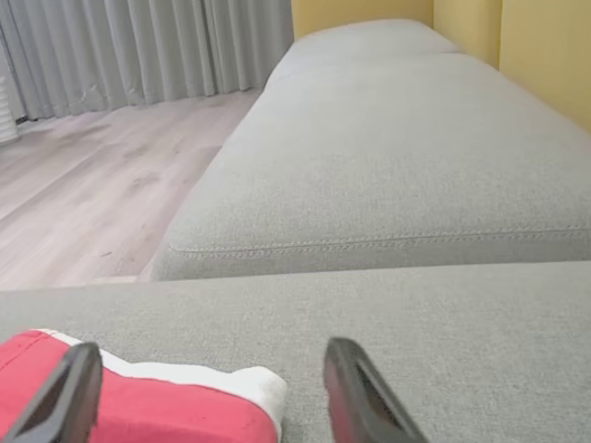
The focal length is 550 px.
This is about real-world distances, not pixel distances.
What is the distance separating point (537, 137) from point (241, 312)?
0.53 meters

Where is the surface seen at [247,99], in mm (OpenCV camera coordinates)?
(-295, -725, 3457)

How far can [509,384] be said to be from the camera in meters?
0.28

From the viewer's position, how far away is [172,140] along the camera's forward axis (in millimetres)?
2698

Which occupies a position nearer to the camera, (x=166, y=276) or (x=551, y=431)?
(x=551, y=431)

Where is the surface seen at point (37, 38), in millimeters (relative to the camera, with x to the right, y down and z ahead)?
(-1771, -1267, 3790)

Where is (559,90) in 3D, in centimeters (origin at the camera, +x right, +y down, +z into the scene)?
(43.3, -21.2, 103.5)

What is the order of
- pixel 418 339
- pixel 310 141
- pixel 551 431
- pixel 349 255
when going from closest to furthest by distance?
pixel 551 431
pixel 418 339
pixel 349 255
pixel 310 141

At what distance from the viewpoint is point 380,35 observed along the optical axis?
81.69 inches

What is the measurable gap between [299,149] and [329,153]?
6.1cm

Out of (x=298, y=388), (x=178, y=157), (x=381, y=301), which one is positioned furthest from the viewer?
(x=178, y=157)

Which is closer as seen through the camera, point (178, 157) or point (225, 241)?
point (225, 241)

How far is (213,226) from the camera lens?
0.64 m

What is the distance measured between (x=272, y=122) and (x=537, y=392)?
801 millimetres

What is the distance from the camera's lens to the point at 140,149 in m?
2.61

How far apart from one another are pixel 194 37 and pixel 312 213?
11.117ft

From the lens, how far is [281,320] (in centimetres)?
35.9

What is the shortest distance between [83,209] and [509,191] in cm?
157.7

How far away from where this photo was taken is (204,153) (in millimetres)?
2362

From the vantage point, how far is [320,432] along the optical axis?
255 millimetres

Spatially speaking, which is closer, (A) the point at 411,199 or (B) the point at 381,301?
(B) the point at 381,301

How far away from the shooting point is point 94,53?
149.67 inches

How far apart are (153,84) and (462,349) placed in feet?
12.58
